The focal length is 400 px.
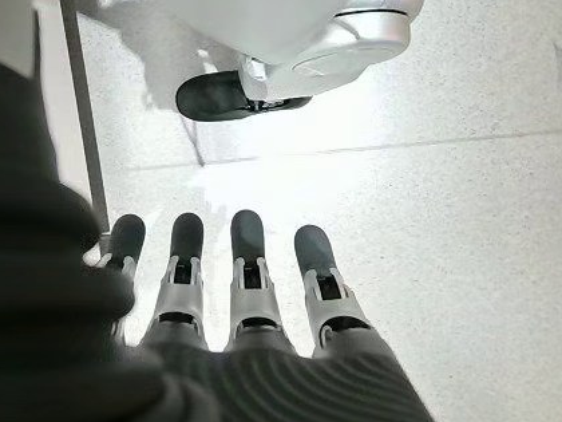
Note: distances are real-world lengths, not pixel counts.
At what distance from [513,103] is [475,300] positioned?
26.8 cm

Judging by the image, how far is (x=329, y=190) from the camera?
1.883 ft

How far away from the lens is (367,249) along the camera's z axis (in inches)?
23.63

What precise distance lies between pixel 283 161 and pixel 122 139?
22.8 centimetres

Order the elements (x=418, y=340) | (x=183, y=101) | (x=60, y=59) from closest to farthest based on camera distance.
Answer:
1. (x=60, y=59)
2. (x=183, y=101)
3. (x=418, y=340)

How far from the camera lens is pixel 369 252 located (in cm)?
60.1

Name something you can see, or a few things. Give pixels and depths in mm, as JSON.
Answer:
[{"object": "floor", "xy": [551, 196], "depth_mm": 600}]

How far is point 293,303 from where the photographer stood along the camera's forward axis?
0.612 metres

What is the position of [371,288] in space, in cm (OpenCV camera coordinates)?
(12.3, 10.8, 61.5)

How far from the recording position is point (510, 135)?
1.895ft

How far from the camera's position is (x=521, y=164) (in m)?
0.586

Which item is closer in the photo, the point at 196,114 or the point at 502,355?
the point at 196,114

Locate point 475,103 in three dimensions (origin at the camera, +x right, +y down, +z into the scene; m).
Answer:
(0.244, -0.139, 0.561)

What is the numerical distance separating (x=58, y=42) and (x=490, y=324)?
2.210 feet

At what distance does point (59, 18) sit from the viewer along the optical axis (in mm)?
391

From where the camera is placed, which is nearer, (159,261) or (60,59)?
(60,59)

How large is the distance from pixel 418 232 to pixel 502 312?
163mm

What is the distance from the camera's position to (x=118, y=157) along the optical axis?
53.1 cm
